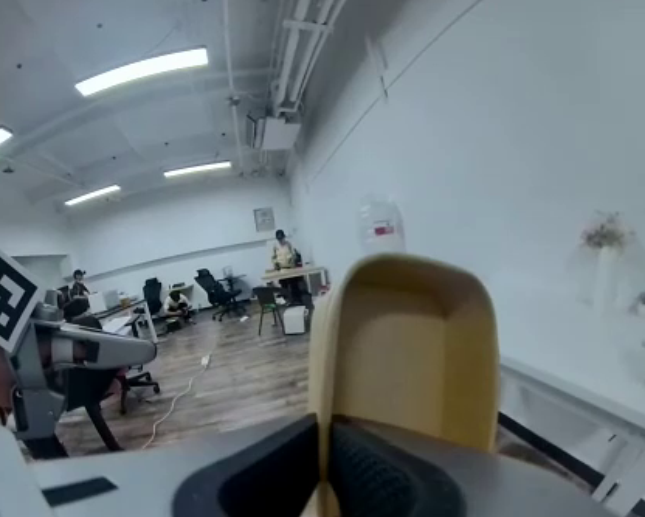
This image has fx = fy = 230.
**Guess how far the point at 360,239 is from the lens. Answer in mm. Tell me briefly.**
The distance between the lens and the point at 360,239 is 1790 mm.

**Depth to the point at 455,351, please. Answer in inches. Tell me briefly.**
The z-distance from the camera to the point at 455,351 is 5.2 in.

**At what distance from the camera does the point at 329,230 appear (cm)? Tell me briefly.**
The depth of the point at 329,230 is 325.4 cm.

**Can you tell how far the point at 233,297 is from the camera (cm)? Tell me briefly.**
From the lens, the point at 233,297 is about 444.6 cm away.

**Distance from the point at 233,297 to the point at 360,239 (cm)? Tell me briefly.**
The real-world distance between the point at 360,239 and the point at 233,297 is approximately 347.4 cm.

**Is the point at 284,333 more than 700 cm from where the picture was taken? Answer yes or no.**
no

